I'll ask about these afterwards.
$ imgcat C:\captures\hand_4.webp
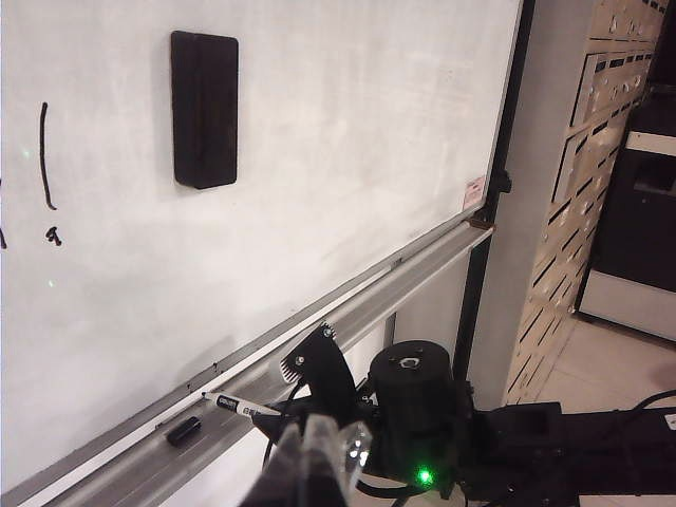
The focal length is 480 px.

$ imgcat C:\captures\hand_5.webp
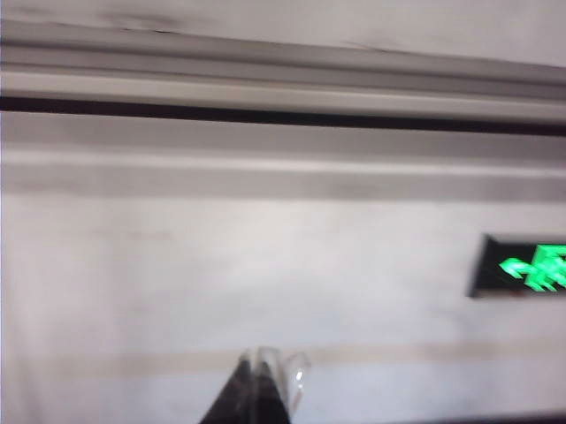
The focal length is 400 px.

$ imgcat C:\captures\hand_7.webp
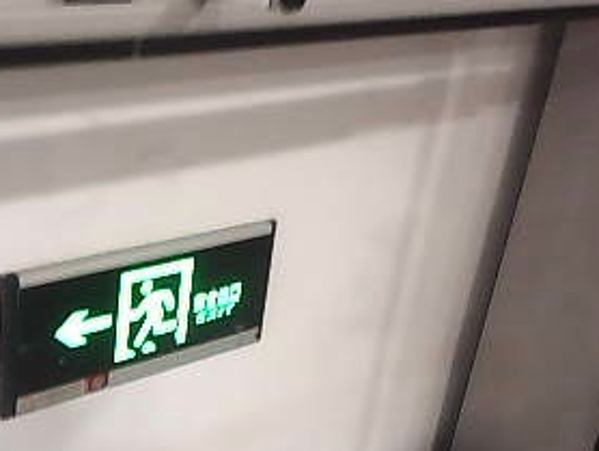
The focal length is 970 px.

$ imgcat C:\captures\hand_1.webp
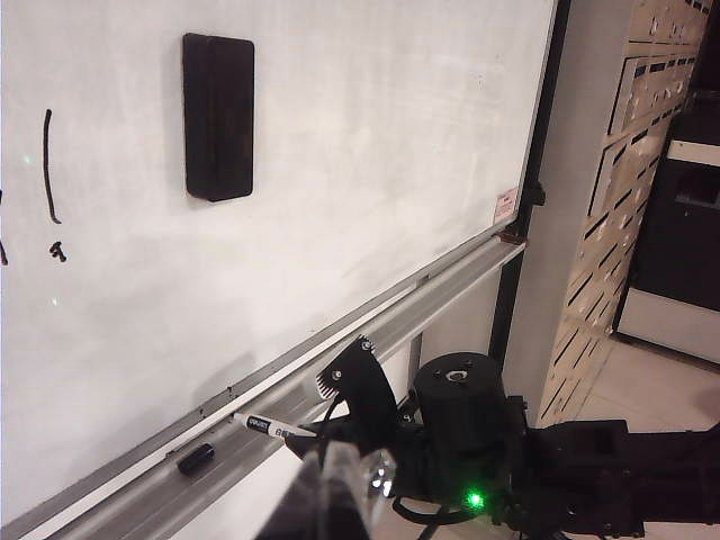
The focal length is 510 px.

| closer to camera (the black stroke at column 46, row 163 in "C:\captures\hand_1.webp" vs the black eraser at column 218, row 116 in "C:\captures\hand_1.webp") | the black stroke |
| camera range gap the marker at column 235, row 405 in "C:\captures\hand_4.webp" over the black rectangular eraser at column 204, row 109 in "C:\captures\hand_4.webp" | 11.0 cm |
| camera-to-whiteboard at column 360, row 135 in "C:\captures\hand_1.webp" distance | 59.4 cm |
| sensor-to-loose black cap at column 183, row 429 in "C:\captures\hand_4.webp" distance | 49.4 cm |
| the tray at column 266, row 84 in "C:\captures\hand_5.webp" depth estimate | 35.0 cm |
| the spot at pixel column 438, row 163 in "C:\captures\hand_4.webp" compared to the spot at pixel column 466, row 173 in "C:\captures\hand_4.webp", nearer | the spot at pixel column 438, row 163 in "C:\captures\hand_4.webp" |
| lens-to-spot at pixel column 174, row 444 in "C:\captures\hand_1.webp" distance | 49.6 cm |
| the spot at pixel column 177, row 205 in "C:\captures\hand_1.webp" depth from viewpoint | 41.7 cm |
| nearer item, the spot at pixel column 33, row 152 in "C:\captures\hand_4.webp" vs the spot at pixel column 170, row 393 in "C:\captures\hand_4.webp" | the spot at pixel column 33, row 152 in "C:\captures\hand_4.webp" |
